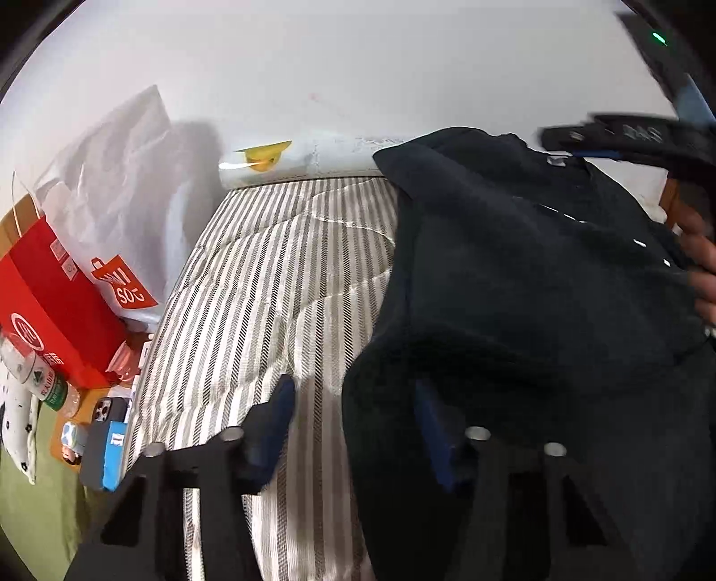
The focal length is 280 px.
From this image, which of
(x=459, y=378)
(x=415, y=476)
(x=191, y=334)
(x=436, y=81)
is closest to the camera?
(x=415, y=476)

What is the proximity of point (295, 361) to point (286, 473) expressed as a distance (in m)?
0.06

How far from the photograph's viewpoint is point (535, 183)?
0.27 meters

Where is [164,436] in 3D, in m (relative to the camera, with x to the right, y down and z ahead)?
(-0.097, 0.066, 0.105)

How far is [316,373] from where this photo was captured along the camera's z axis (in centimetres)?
13.3

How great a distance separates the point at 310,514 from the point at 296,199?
10.09 inches

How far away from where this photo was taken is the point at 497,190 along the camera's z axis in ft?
0.73

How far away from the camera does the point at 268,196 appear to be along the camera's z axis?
0.27 m

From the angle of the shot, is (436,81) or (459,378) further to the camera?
(436,81)

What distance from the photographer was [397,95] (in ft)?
0.86

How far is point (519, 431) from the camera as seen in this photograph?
0.10 m

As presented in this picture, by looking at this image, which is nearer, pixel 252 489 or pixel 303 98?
pixel 252 489

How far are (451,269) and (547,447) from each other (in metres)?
0.11

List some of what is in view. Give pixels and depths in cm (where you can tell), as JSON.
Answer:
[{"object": "striped mattress", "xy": [268, 286], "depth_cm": 17.5}, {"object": "black sweatshirt", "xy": [537, 277]}]

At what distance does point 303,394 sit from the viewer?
12.5 centimetres

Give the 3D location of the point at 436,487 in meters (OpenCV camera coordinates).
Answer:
(0.031, 0.069, 0.087)

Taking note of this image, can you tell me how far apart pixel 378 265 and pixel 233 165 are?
21.4 cm

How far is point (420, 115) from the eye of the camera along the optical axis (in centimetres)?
28.1
